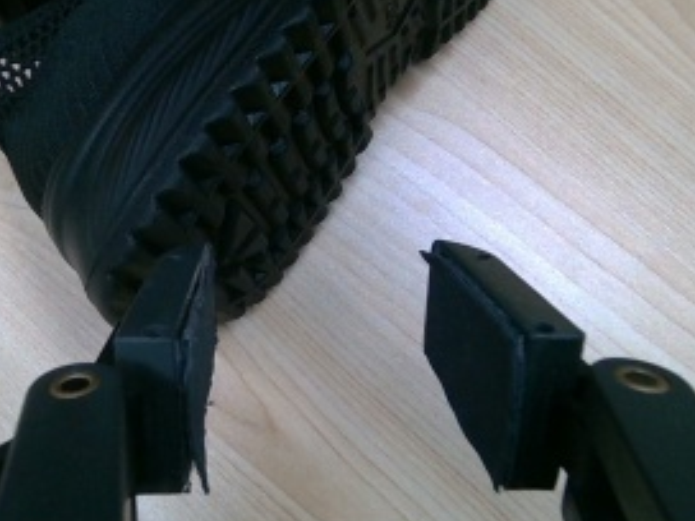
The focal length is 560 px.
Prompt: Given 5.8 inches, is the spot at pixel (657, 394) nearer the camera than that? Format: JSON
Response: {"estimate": true}

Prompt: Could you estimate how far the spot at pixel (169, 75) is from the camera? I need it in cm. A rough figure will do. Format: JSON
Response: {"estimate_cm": 12}

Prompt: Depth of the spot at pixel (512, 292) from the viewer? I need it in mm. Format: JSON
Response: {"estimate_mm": 87}

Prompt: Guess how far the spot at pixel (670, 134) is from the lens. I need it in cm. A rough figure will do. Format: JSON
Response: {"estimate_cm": 22}

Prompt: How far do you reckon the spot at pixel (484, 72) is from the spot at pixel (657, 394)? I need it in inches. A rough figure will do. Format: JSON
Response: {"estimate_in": 7}

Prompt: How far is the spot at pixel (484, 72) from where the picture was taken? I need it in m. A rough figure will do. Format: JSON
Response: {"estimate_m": 0.22}

